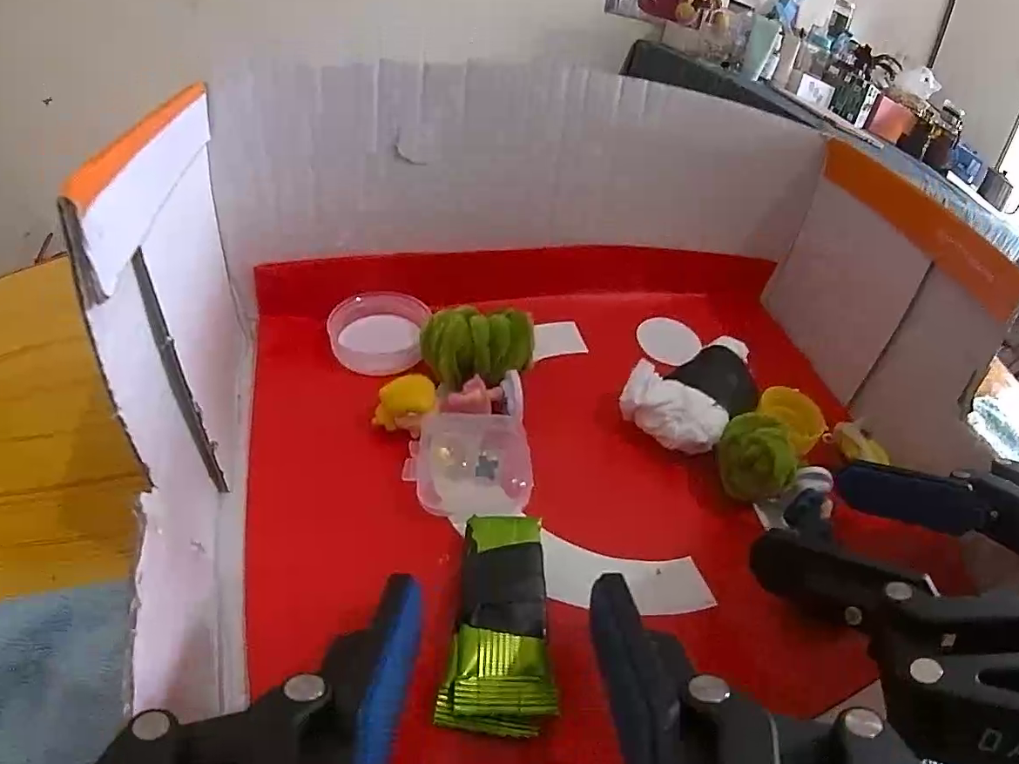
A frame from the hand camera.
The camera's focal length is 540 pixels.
What is the length of the green woolly toy at pixel (468, 341) at its widest or tallest, whichever is longer, in cm?
Answer: ~3.9 cm
how far away is the green woolly toy at pixel (468, 341) from the camera in this shot
I need it in cm.
Answer: ~17.9 cm
